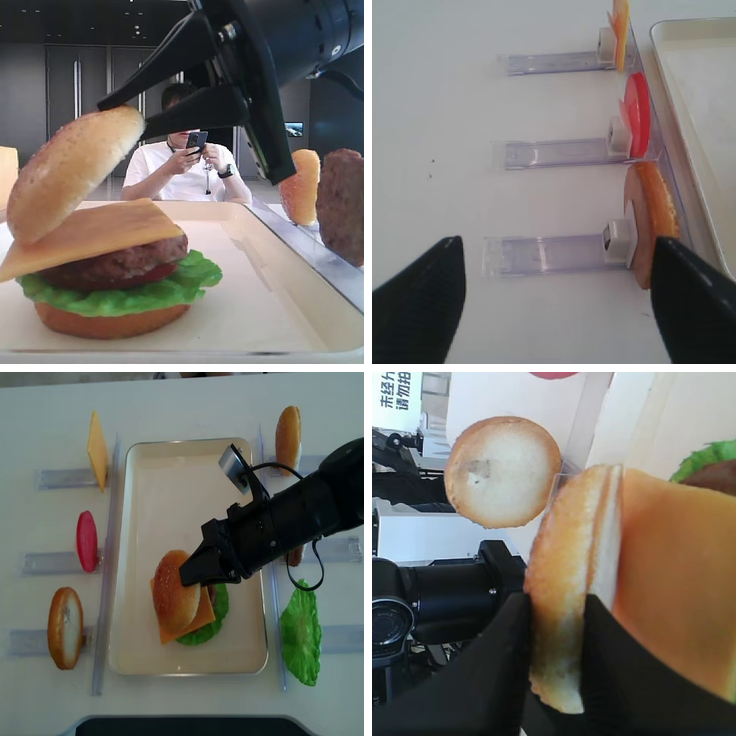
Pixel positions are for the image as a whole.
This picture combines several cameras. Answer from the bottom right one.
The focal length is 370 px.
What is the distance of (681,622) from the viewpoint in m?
0.153

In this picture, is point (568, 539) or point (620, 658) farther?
point (568, 539)

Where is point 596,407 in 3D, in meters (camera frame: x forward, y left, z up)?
(0.253, -0.029, 0.101)

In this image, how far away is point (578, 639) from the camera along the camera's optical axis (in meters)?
0.108

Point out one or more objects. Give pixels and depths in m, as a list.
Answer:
- cheese (689, 592): 0.149 m

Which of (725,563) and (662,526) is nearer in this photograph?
(725,563)

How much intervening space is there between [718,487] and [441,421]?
302.8 cm

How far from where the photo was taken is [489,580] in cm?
46.0

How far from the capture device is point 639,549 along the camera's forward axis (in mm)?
173

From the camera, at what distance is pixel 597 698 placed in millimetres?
84

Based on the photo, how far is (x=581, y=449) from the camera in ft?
0.922

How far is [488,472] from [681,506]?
0.574ft

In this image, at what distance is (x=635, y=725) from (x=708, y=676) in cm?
10.3

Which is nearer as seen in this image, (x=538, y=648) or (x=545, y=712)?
(x=538, y=648)

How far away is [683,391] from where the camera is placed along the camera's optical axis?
208 millimetres

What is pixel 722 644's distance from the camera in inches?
5.38

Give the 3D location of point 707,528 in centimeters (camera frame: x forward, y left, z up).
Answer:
(14.2, -5.9, 1.0)

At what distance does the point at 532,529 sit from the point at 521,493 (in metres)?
0.074
